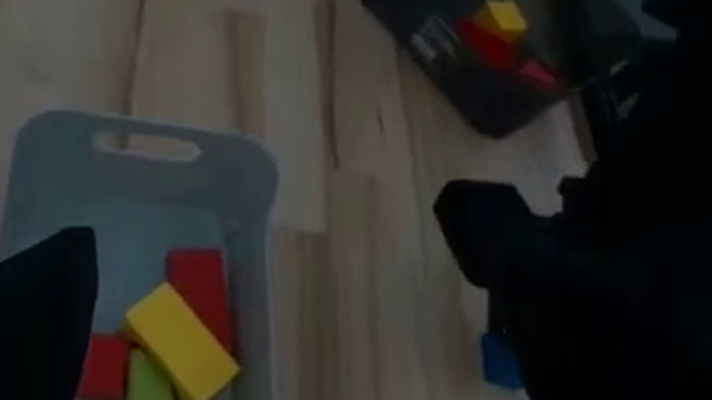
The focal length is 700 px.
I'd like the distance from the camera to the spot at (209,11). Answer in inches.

Estimated at 19.9 in.

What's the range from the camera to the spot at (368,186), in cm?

It's roughly 49.9 cm from the lens.

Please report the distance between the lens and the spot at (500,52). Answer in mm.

Depth: 536 mm.

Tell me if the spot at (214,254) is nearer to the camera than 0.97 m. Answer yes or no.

yes

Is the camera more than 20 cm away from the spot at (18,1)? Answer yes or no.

yes

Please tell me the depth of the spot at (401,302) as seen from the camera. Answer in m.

Approximately 0.467 m.

